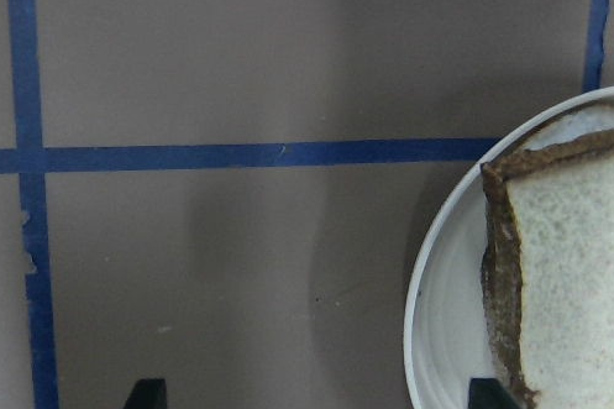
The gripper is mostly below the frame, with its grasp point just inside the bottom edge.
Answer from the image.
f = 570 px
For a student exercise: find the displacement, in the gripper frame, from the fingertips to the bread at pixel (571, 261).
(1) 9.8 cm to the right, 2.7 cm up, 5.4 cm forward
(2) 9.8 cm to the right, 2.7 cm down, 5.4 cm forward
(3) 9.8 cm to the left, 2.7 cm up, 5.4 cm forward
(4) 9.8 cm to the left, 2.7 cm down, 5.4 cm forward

(1)

